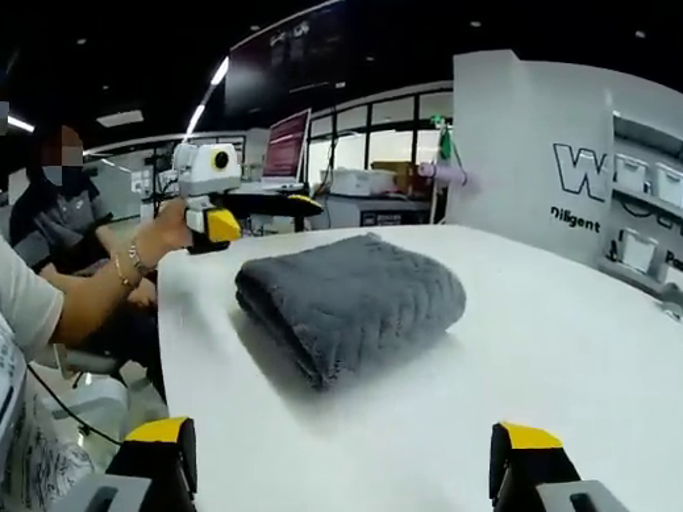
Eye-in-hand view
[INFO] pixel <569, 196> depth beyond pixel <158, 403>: 1.1 metres
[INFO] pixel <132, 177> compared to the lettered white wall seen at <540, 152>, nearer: the lettered white wall seen at <540, 152>
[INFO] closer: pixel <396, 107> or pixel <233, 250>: pixel <233, 250>
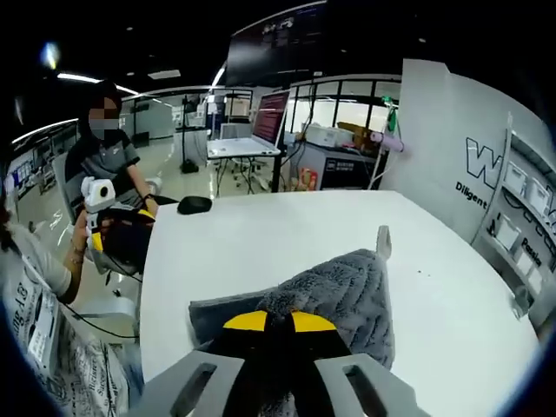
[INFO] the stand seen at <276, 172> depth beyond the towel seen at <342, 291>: 0.7 metres
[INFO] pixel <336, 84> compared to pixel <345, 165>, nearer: pixel <345, 165>
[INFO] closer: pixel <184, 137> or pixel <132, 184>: pixel <132, 184>
